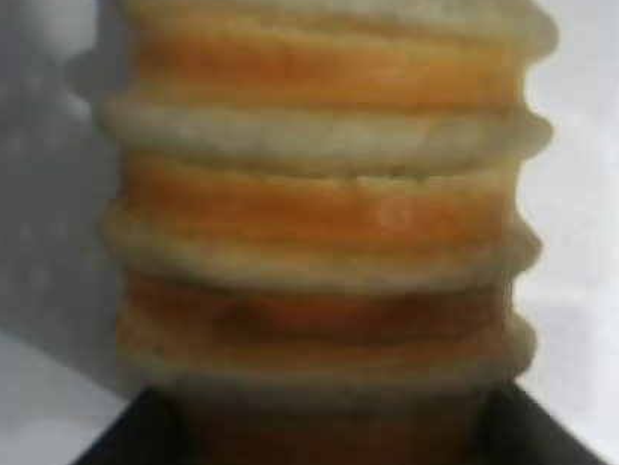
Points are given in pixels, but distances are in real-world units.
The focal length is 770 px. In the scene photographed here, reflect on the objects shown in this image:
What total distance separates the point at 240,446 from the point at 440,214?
0.04 metres

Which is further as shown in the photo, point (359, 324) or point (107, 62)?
point (107, 62)

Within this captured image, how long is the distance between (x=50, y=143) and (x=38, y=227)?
1.6cm

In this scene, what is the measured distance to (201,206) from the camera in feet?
0.32

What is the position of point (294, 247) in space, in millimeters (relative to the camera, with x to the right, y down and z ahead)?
(-2, 2, 94)

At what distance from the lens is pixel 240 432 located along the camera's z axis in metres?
0.10

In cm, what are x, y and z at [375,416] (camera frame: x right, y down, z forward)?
(0.8, 2.3, 9.5)

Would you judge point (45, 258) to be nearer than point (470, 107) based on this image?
No

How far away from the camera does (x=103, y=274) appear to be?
0.495 ft

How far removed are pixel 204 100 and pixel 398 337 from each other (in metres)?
0.04

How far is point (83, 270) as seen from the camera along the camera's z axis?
5.93 inches

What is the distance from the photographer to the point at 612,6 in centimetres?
15.2

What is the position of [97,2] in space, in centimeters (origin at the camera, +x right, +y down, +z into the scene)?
(-3.9, -4.3, 14.5)

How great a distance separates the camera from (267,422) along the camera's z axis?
0.315 feet

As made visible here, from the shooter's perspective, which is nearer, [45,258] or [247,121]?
[247,121]

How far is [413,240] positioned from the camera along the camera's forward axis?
0.10 meters

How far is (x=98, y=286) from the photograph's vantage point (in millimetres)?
151

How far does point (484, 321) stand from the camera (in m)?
0.10

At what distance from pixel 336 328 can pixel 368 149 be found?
0.073ft

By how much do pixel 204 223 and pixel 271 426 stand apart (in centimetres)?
2.7
